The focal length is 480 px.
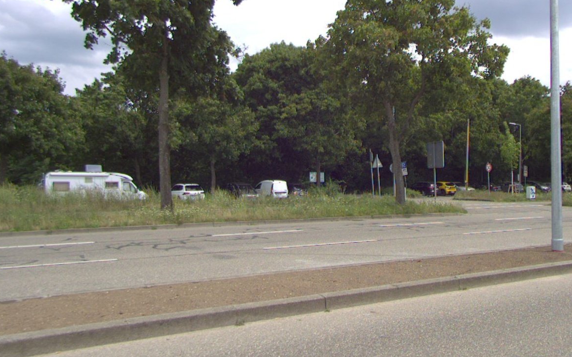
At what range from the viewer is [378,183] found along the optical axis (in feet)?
184

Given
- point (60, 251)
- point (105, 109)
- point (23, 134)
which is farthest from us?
point (105, 109)

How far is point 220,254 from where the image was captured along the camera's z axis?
8.84 meters

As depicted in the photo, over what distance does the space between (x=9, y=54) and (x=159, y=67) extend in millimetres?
19132

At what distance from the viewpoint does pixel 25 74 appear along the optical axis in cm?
3092

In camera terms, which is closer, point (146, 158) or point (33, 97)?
point (33, 97)

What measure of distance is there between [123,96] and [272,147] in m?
12.6

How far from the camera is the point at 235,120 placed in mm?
36910

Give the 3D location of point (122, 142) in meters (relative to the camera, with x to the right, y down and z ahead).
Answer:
(-13.20, -2.85, 39.98)

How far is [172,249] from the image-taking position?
31.2 feet

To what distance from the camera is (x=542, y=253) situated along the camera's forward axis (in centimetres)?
755

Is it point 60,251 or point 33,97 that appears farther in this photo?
point 33,97

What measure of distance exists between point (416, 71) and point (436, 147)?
391 centimetres

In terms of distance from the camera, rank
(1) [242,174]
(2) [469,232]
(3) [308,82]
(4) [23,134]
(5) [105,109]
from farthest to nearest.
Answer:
(1) [242,174], (3) [308,82], (5) [105,109], (4) [23,134], (2) [469,232]

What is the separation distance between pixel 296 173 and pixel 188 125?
1408cm

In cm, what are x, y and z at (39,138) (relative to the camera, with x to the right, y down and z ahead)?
(-1570, -245, 3185)

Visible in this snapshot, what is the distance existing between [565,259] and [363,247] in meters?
3.63

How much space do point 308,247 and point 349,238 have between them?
184cm

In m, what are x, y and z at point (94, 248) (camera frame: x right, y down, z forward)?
(-3.83, 1.35, 9.98)

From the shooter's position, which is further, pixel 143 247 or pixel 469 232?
pixel 469 232

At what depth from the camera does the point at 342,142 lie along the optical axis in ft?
140

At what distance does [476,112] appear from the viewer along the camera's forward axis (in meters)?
53.3

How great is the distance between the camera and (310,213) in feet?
62.9
